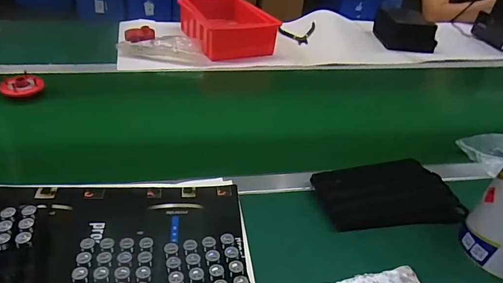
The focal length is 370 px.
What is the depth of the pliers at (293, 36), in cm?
113.0
